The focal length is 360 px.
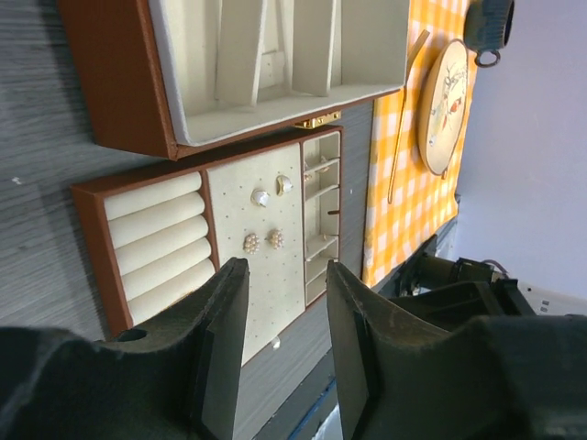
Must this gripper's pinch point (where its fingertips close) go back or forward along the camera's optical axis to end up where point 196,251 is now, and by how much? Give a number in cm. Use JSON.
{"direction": "forward", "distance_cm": 5.8}

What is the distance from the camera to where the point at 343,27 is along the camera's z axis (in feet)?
0.96

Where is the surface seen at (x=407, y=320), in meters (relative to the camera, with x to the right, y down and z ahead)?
(0.026, 0.023, 0.084)

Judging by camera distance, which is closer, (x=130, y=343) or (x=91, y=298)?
(x=130, y=343)

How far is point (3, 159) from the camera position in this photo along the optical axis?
0.14 meters

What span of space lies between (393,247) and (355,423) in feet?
1.52

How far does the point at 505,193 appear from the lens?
2.657ft

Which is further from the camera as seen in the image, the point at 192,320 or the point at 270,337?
the point at 270,337

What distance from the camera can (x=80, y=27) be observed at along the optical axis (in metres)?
0.14

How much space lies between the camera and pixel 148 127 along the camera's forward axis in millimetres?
137

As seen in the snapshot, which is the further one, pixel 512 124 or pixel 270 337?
pixel 512 124

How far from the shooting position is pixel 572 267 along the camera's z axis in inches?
31.04

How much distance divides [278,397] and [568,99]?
0.75 meters

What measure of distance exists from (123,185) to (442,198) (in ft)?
2.17

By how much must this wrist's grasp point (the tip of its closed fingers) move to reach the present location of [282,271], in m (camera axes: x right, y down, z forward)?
(-0.006, 0.020, 0.131)

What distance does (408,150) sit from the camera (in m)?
0.50

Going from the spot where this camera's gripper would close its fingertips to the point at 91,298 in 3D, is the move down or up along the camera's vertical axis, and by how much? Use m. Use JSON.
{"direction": "down", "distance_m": 0.021}

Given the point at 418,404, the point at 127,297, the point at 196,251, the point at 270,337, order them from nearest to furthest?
the point at 418,404
the point at 127,297
the point at 196,251
the point at 270,337

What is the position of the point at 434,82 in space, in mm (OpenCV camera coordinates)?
(182, -181, 465)

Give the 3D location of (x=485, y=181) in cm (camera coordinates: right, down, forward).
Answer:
(44.0, -9.4, 82.3)

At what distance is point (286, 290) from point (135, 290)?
0.13m

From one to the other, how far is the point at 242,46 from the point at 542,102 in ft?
2.43

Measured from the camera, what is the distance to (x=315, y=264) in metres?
0.34

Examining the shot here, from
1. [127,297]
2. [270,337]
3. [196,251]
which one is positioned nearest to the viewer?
[127,297]

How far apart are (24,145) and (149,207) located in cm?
5.7

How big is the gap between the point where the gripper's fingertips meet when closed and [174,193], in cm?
7.9

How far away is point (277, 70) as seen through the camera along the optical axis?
9.68 inches
